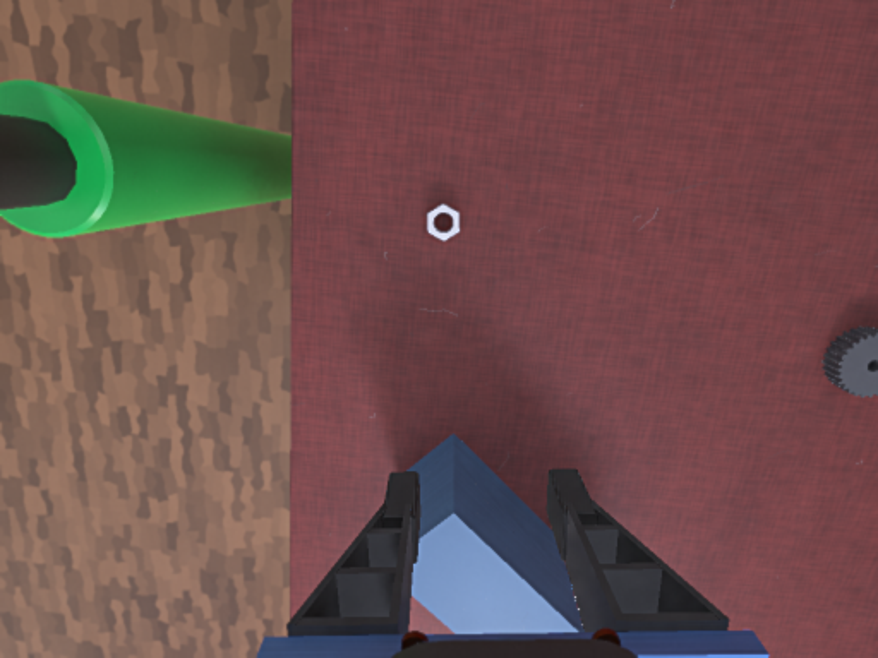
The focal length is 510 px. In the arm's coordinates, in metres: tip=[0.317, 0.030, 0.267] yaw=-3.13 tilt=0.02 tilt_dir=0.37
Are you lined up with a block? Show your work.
Block: pixel (486, 552)
Spot straight below the gripper: (467, 315)
Offset right in the image ≈ 0.007 m
Offset up in the image ≈ -0.115 m
Image right, in the arm's axes = (cos(yaw), sin(yaw)) = (cos(-3.13), sin(-3.13)) = (-1.000, -0.012)
Image up, in the arm's axes = (-sin(yaw), cos(yaw)) = (0.012, -1.000)
Move = offset right * image right + offset up * image up = 0.007 * (-1.000, -0.012) + (-0.115) * (0.012, -1.000) = (-0.008, 0.115) m
New position = tip + move = (0.317, 0.030) + (-0.008, 0.115) = (0.309, 0.145) m
Length of the move = sqrt((-0.008)^2 + 0.115^2) = 0.115 m
Lined up (within 0.02 m)? 0.115 >= 0.02, so no
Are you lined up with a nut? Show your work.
Nut: pixel (443, 233)
Spot straight below the gripper: (467, 315)
Offset right in the image ≈ -0.015 m
Offset up in the image ≈ 0.056 m
Image right, in the arm's axes = (cos(yaw), sin(yaw)) = (cos(-3.13), sin(-3.13)) = (-1.000, -0.012)
Image up, in the arm's axes = (-sin(yaw), cos(yaw)) = (0.012, -1.000)
Move = offset right * image right + offset up * image up = -0.015 * (-1.000, -0.012) + 0.056 * (0.012, -1.000) = (0.016, -0.056) m
New position = tip + move = (0.317, 0.030) + (0.016, -0.056) = (0.333, -0.026) m
Length of the move = sqrt(0.016^2 + (-0.056)^2) = 0.058 m
Lined up (within 0.02 m)? 0.058 >= 0.02, so no
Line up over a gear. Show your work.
Gear: pixel (854, 362)
Spot straight below the gripper: (467, 315)
Offset right in the image ≈ 0.250 m
Offset up in the image ≈ -0.032 m
Image right, in the arm's axes = (cos(yaw), sin(yaw)) = (cos(-3.13), sin(-3.13)) = (-1.000, -0.012)
Image up, in the arm's axes = (-sin(yaw), cos(yaw)) = (0.012, -1.000)
Move = offset right * image right + offset up * image up = 0.250 * (-1.000, -0.012) + (-0.032) * (0.012, -1.000) = (-0.250, 0.029) m
New position = tip + move = (0.317, 0.030) + (-0.250, 0.029) = (0.067, 0.059) m
Length of the move = sqrt((-0.250)^2 + 0.029^2) = 0.252 m
Lined up to begin with (within 0.02 m)? 0.252 >= 0.02, so no
